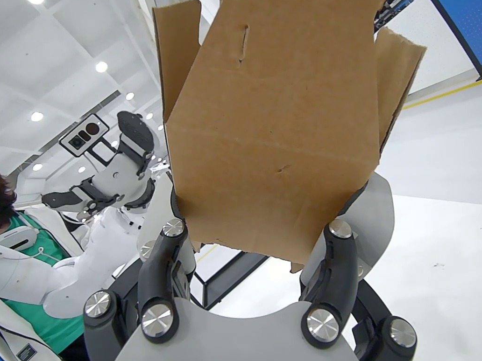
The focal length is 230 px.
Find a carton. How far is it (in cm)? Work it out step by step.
Position in the image: (280, 115)
Opposite edges: (163, 107), (410, 84)
Apparent size = √((410 - 163)² + (107 - 84)²) = 248 px
Physical size ≈ 9.7 cm
Depth = focal length × physical size / apparent size = 230 × 9.7 / 248 = 9.0 cm
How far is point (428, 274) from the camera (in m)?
0.31
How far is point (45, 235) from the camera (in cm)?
75.0
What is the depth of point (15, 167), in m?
3.66
